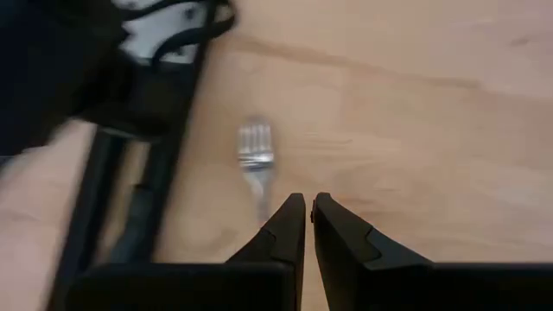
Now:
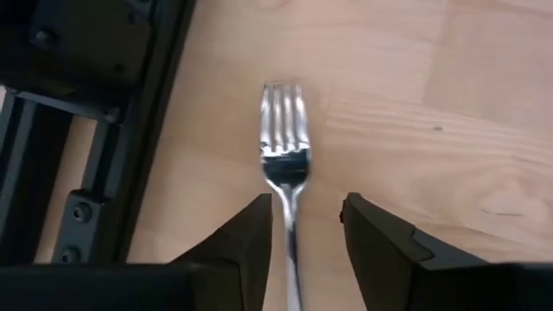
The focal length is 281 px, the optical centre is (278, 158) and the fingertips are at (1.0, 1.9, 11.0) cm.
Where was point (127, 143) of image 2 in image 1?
[166, 156]
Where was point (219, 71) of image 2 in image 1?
[215, 111]
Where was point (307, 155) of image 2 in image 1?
[272, 160]
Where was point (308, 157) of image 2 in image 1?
[272, 161]
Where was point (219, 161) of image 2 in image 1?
[215, 165]
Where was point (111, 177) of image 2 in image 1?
[157, 176]
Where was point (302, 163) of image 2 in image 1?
[269, 165]
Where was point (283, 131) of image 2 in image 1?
[258, 148]
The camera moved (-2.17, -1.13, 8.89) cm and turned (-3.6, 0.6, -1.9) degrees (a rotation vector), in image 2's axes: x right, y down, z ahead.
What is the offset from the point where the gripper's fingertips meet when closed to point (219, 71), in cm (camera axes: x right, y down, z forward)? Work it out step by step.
Same point in image 1: (215, 111)
Lens distortion: small
With the camera's turn undone = (215, 111) rotated by (3.6, -0.6, 1.9) degrees = (213, 90)
Shift in y = 90 − 71 = 19 px
Pixels from centre = 90 − 158 = -68 px
Depth = (focal length × move down − pixels from centre × move ahead) ÷ shift = (281 × (-1.13) − (-68) × 8.89) ÷ 19 = (-317.53 − (-604.52)) ÷ 19 = 286.99 ÷ 19 = 15.1 cm
Right of the camera = (x − centre x) × depth ÷ focal length = (219 − 278) × 15.1 ÷ 281 = -3.2 cm
Down from the camera = (y − centre y) × depth ÷ focal length = (71 − 158) × 15.1 ÷ 281 = -4.7 cm
Offset = (right, down, depth) − fingertips = (-3.2, -4.7, 15.1) − (1.0, 1.9, 11.0) = (-4.2, -6.6, 4.1) cm
Would the fingertips close on that exact spot? no
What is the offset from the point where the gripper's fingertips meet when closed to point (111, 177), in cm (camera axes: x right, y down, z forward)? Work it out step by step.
Same point in image 1: (157, 176)
Lens distortion: small
With the camera's turn undone = (157, 176) rotated by (3.6, -0.6, 1.9) degrees = (153, 154)
Shift in x = 153 − 111 = 42 px
Pixels from centre = 153 − 278 = -125 px
Depth = (focal length × move right − pixels from centre × move ahead) ÷ shift = (281 × (-2.17) − (-125) × 8.89) ÷ 42 = (-609.77 − (-1111.25)) ÷ 42 = 501.48 ÷ 42 = 11.9 cm
Right of the camera = (x − centre x) × depth ÷ focal length = (111 − 278) × 11.9 ÷ 281 = -7.1 cm
Down from the camera = (y − centre y) × depth ÷ focal length = (177 − 158) × 11.9 ÷ 281 = 0.8 cm
Offset = (right, down, depth) − fingertips = (-7.1, 0.8, 11.9) − (1.0, 1.9, 11.0) = (-8.1, -1.1, 0.9) cm
Would the fingertips close on that exact spot? no
